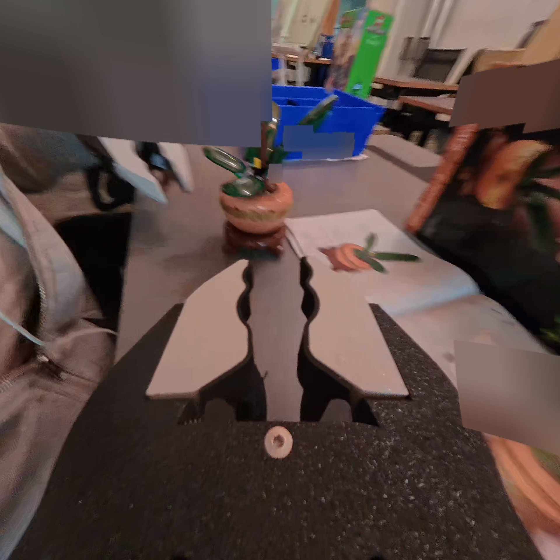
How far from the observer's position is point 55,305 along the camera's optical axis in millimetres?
194

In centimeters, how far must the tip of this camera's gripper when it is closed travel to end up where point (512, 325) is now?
27.0

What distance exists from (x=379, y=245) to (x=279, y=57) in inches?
44.89

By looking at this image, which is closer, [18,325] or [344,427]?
[344,427]

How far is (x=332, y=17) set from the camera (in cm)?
298.4

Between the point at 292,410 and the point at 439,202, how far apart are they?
12.22 inches

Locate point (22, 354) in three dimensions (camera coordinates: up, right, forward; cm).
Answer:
(-5.5, -19.2, 17.5)

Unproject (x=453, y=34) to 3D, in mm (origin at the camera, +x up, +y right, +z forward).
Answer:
(4204, 2967, 4020)

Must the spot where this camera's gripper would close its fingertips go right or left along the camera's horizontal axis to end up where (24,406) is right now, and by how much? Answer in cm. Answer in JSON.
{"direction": "left", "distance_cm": 18.5}

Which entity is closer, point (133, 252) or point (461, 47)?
point (133, 252)

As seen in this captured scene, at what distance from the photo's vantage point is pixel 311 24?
2.757 ft

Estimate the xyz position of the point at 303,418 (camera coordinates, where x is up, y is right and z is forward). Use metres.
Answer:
(-0.099, 0.017, 0.168)

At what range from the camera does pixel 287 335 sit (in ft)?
0.703

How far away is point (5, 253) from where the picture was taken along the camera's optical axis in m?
0.187

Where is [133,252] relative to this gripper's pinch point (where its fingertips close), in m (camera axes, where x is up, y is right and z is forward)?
(0.022, -0.170, 0.131)

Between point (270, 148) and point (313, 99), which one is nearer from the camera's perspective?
point (270, 148)

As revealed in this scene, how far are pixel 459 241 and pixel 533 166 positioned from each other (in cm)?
9.5

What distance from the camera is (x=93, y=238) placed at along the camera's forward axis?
358 millimetres

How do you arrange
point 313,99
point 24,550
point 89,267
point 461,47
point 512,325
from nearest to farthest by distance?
point 24,550, point 512,325, point 89,267, point 313,99, point 461,47

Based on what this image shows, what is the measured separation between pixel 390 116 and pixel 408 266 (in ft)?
8.946

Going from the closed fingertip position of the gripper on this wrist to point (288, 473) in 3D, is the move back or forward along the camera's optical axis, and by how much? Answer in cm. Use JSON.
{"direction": "back", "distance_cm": 9.8}

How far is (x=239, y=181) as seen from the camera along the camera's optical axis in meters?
0.236

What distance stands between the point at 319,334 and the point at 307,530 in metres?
0.047

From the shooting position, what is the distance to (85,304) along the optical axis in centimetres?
25.2

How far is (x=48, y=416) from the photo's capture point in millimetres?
181

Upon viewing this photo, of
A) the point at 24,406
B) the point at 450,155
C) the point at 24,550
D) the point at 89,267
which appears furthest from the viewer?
the point at 89,267
